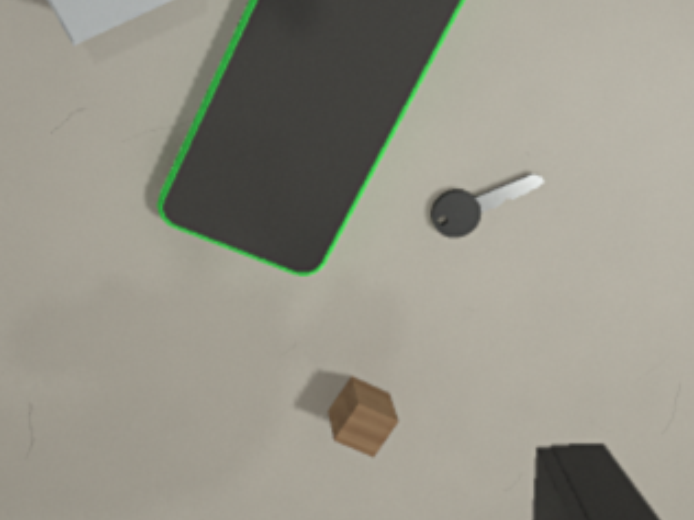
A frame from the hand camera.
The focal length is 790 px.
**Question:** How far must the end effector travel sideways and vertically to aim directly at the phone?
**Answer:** Right by 10 millimetres; up by 35 millimetres.

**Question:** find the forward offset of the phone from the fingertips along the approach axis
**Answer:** Approximately 190 millimetres.

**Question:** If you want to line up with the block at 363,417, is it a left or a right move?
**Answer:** Right.

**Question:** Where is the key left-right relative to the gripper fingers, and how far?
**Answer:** Right by 69 millimetres.

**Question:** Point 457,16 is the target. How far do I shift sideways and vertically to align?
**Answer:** Right by 60 millimetres; up by 53 millimetres.

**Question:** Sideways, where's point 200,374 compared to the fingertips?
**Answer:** Left by 39 millimetres.

